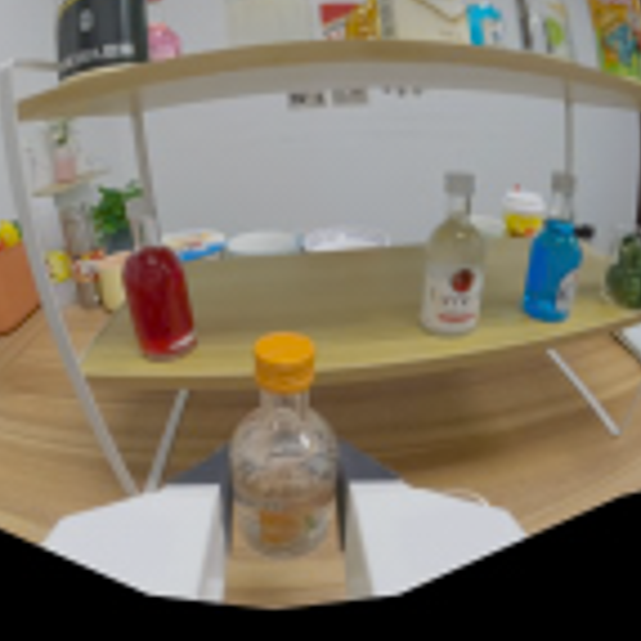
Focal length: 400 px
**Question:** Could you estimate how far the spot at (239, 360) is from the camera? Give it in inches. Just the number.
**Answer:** 9

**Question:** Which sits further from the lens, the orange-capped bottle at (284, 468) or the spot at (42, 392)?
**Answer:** spot at (42, 392)

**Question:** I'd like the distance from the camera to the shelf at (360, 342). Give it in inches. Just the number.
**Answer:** 10

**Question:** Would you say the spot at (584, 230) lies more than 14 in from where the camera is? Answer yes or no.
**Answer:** yes

